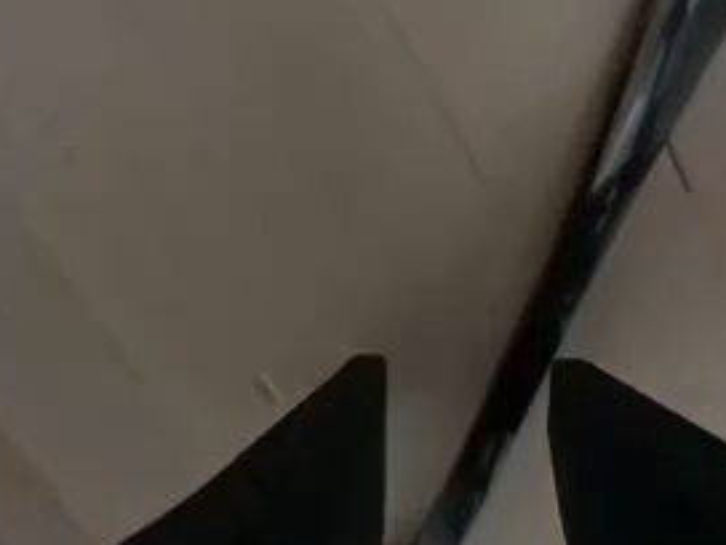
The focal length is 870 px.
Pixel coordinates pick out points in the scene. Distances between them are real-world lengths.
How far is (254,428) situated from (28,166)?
4.3 cm

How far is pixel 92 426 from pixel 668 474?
7.4cm

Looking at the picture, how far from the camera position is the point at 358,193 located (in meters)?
0.106

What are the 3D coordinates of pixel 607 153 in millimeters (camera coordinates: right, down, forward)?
(30, -15, 105)

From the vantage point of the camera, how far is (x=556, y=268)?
0.109 metres

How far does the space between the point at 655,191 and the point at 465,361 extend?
0.106 ft

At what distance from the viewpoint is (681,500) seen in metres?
0.069

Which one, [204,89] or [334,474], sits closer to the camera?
[334,474]

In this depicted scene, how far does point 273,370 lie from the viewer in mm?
112

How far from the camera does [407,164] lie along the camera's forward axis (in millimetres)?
105

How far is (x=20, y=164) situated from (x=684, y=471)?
3.18 inches

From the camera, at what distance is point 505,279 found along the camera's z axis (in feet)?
0.359

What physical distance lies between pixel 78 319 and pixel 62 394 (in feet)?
0.034

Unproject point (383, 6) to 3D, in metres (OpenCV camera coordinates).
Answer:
(0.002, -0.031, 0.100)

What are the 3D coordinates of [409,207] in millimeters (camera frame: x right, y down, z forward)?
(6, -8, 106)

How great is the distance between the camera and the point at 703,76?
10.2 centimetres

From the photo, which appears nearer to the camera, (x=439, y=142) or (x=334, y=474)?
(x=334, y=474)

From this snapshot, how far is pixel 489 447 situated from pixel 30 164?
0.068m

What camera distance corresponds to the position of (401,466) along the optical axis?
11.6cm

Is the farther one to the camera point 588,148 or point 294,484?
point 588,148

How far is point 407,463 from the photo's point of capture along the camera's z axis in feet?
0.382
